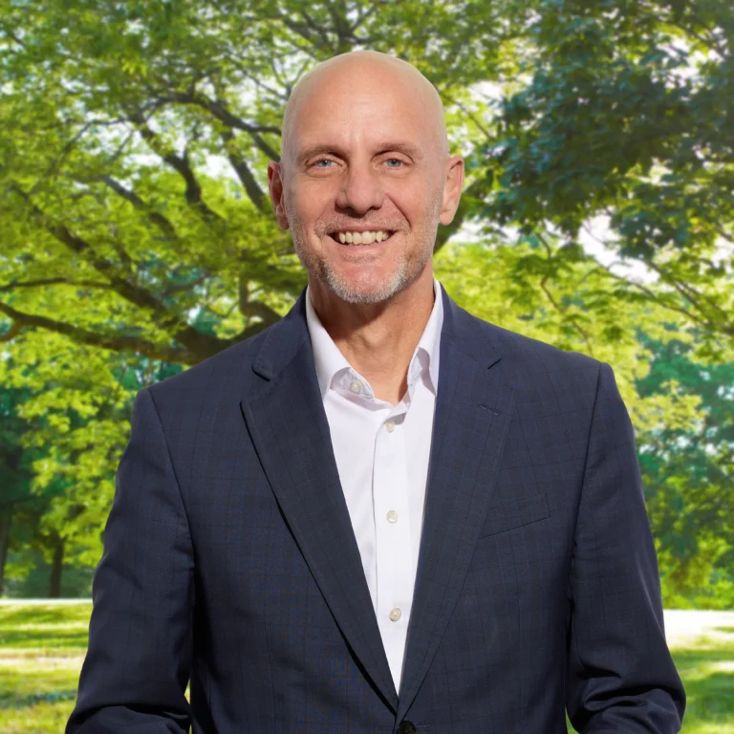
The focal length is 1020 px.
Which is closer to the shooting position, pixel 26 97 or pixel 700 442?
pixel 26 97

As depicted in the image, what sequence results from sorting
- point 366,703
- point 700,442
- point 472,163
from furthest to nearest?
point 700,442
point 472,163
point 366,703

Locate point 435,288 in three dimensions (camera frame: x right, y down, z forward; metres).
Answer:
(0.14, -0.16, 2.04)

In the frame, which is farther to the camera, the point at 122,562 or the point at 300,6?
the point at 300,6

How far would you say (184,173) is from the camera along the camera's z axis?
42.9ft

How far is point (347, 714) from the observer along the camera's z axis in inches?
65.7

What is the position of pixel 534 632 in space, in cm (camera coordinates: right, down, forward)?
(28, 45, 172)

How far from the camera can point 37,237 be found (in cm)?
1201

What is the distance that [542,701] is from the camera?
1733 mm

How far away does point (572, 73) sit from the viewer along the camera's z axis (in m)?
8.73

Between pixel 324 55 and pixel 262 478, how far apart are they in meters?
9.59

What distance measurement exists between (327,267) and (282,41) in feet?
36.4

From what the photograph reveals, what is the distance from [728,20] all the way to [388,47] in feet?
11.8

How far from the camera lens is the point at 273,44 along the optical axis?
11.4 m

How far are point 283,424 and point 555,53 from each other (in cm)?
833

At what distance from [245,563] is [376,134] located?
2.61ft

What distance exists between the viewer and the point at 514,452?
6.07 ft

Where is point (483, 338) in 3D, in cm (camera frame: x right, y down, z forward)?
(23, -6, 200)

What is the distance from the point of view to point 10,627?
13.7 meters

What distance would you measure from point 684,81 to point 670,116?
0.43m

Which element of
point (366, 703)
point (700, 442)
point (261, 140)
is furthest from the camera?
point (700, 442)

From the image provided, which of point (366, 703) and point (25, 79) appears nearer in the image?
point (366, 703)

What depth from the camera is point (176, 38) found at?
33.8ft
